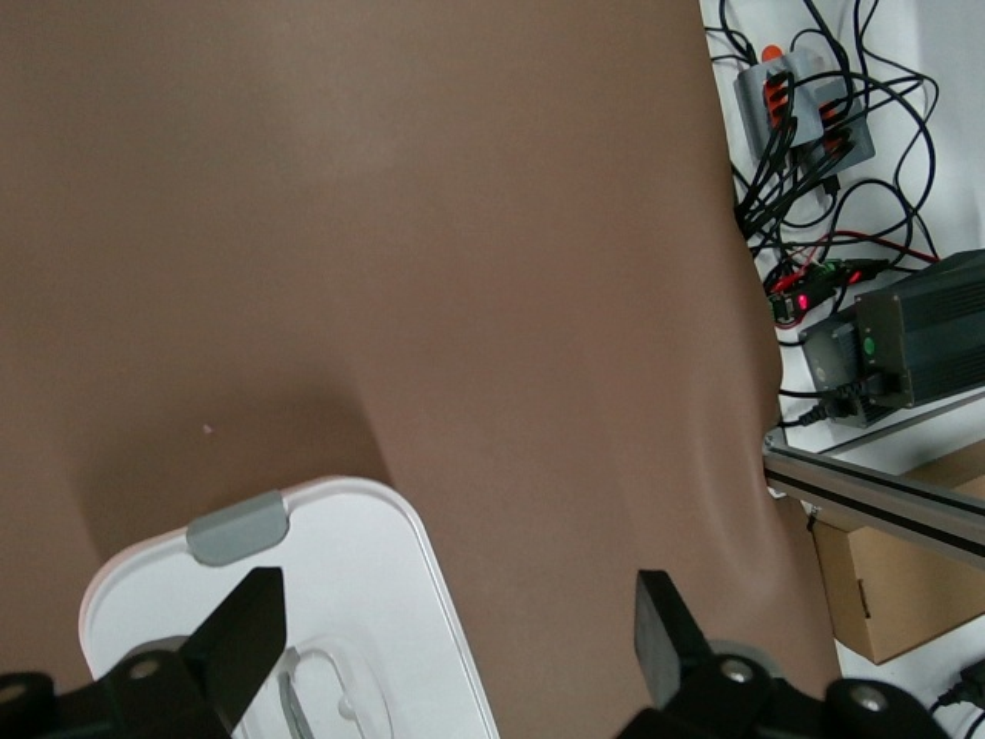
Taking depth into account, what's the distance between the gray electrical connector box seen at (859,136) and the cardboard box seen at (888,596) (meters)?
Straight line: 0.514 m.

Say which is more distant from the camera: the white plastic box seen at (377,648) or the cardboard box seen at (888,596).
Probably the cardboard box.

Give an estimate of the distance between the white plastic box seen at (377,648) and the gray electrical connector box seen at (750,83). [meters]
It's about 0.660 m.

